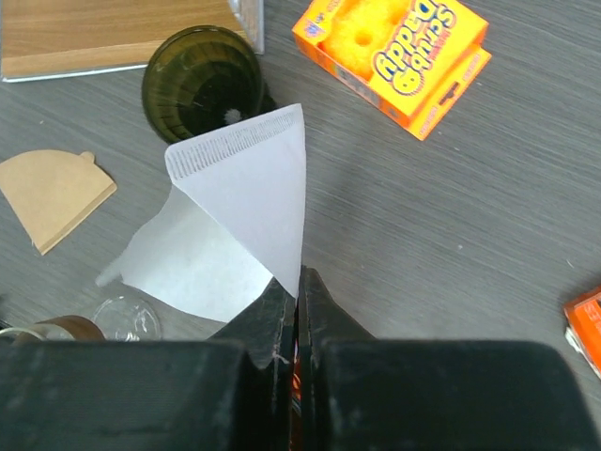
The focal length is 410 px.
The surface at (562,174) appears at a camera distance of 36.2 cm.
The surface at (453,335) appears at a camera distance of 37.2 cm.
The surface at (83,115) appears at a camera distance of 44.3 cm.
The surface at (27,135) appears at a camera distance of 45.3 cm.
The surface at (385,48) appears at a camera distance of 35.0 cm.
